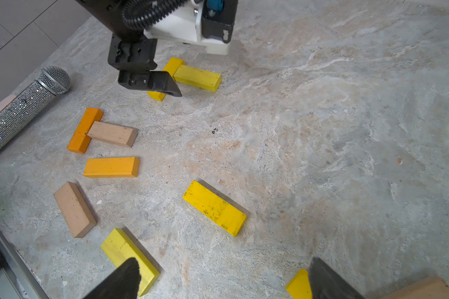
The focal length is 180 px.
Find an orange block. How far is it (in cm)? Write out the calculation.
Pixel: (78, 144)
Endpoints: (74, 152), (96, 108)
Span in pixels = sqrt((96 - 74)**2 + (152 - 108)**2) = 49 px
Physical span ~ 9.0 cm
Distance from the camera = focal length * physical span / span in pixels = 180 * 9.0 / 49 = 33.1 cm
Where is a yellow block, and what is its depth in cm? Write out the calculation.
Pixel: (224, 214)
Endpoints: (187, 189), (241, 226)
Span in pixels = sqrt((241 - 187)**2 + (226 - 189)**2) = 65 px
Physical span ~ 9.1 cm
Distance from the camera = focal length * physical span / span in pixels = 180 * 9.1 / 65 = 25.2 cm
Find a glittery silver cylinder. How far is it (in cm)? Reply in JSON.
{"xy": [19, 113], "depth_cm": 37.3}
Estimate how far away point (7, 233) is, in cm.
31.4
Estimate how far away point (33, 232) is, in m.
0.306
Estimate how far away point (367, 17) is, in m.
0.343
